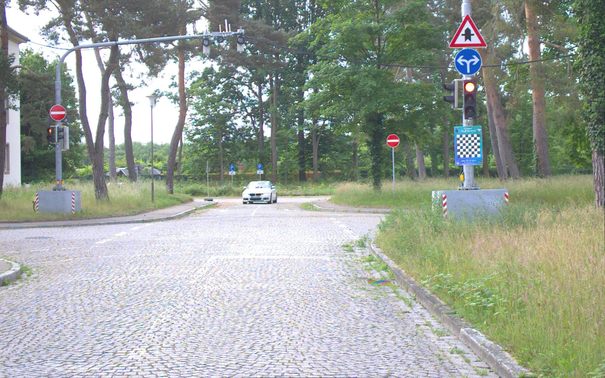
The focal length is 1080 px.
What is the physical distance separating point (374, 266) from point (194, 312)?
7.32 m

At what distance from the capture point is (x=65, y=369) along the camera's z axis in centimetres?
856

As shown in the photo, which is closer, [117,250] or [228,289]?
[228,289]

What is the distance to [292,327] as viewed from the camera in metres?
11.0

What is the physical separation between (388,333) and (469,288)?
7.70 feet

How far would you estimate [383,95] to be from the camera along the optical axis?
51.5 meters

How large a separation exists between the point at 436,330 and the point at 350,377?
339 centimetres

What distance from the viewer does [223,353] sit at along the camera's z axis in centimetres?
938

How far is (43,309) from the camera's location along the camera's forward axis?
12.8 meters

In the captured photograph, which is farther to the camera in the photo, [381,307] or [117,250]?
[117,250]

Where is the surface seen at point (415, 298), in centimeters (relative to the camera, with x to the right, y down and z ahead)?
(154, 150, 1446)

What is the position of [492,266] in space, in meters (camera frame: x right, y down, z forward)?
(2.21, 0.93, 12.44)

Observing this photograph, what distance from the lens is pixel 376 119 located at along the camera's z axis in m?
54.4

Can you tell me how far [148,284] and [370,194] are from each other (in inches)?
1551

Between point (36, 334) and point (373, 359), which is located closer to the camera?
point (373, 359)

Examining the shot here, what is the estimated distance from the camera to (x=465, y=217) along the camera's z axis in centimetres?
2010

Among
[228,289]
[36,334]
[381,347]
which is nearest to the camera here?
[381,347]

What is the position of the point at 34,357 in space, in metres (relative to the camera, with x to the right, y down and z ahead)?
(-2.30, 1.49, 9.34)

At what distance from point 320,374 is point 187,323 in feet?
9.80

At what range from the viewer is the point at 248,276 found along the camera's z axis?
1622 cm

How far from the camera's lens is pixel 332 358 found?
30.2ft

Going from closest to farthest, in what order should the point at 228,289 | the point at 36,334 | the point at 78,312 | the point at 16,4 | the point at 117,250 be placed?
the point at 36,334 → the point at 78,312 → the point at 228,289 → the point at 117,250 → the point at 16,4

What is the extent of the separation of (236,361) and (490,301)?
10.3ft
